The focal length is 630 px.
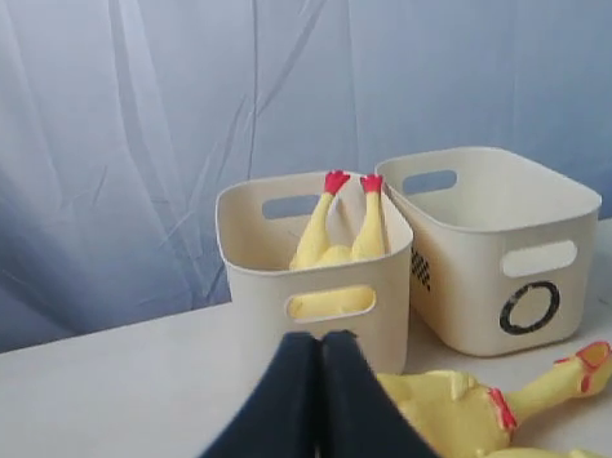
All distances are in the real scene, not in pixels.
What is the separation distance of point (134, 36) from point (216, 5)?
0.106 m

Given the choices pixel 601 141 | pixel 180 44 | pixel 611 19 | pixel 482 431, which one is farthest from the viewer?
pixel 601 141

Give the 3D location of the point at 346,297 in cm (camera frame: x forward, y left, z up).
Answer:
(57.8, -3.7, -6.2)

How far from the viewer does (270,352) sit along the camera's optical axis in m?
0.568

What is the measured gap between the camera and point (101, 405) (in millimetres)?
617

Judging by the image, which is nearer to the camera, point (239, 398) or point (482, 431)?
point (482, 431)

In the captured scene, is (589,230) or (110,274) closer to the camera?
(589,230)

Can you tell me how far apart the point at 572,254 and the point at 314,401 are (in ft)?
1.904

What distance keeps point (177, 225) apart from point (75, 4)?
1.013 ft

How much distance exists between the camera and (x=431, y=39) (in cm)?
87.3

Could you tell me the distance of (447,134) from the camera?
94.8 cm

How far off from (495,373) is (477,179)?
28.9 centimetres

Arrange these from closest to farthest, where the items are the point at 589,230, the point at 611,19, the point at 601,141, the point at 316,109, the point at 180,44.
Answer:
the point at 589,230 → the point at 180,44 → the point at 316,109 → the point at 611,19 → the point at 601,141

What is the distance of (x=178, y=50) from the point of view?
78.6 cm

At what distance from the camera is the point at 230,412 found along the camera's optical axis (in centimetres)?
59.4

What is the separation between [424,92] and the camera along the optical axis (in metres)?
0.905

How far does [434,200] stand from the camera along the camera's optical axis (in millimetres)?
826

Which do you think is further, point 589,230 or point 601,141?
point 601,141

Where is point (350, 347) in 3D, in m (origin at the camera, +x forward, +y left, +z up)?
(0.109, -0.008, -0.020)

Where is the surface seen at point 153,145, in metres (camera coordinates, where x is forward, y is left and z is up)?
(0.831, 0.200, 0.110)

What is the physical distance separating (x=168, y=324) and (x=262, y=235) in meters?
0.149

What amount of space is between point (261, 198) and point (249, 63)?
7.52 inches

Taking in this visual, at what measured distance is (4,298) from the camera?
94.8 cm
